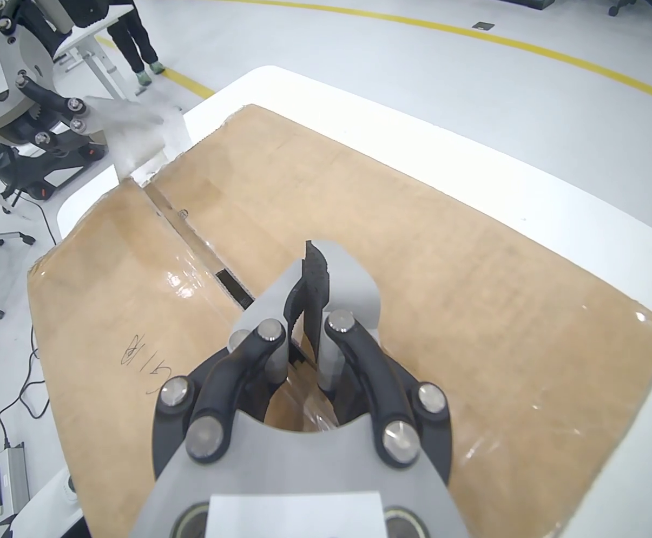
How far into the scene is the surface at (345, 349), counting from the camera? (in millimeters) 79 mm
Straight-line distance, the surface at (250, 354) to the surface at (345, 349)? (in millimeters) 28 mm
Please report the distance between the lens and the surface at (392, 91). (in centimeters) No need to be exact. 147 cm
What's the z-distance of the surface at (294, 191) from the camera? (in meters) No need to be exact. 0.17 m
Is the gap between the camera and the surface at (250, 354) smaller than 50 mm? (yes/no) no
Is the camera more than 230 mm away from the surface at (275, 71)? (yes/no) yes
